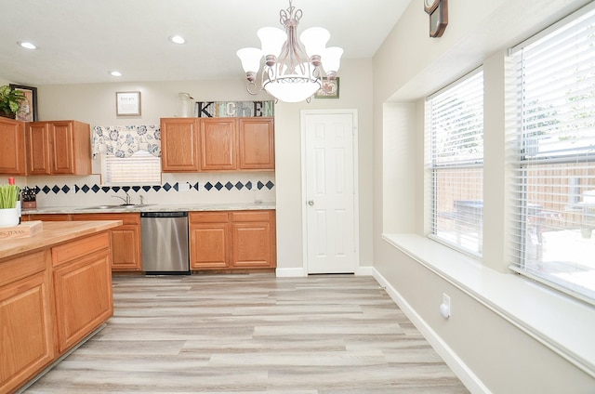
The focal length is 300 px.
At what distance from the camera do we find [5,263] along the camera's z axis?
166 cm

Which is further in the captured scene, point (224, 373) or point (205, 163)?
point (205, 163)

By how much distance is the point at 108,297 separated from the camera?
8.59 ft

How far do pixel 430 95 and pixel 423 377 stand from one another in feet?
8.21

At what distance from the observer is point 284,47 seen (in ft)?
6.80

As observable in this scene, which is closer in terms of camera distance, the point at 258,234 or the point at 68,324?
the point at 68,324

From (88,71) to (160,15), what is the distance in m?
2.06

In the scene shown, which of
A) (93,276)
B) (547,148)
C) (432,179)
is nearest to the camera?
(547,148)

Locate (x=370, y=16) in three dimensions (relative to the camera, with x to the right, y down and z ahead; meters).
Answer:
(0.68, -1.69, 2.79)

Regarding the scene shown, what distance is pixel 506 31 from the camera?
1.68m

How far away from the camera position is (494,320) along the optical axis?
5.19 feet

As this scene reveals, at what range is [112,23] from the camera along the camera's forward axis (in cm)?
288

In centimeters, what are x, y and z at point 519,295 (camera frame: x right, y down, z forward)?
(118, 53, 160)

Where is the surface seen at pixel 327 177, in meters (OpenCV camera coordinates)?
(0.39, -0.25, 3.90)

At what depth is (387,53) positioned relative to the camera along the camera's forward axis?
3.22 metres

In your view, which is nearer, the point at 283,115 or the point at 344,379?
the point at 344,379

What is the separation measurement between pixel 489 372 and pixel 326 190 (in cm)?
260

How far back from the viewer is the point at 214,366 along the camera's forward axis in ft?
6.78

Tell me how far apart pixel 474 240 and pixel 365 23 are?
224 cm

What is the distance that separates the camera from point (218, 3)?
8.43 feet

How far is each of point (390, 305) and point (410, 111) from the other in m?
2.10

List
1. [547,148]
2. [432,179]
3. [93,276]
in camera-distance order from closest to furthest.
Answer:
[547,148] → [93,276] → [432,179]

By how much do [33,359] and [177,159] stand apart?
2837mm
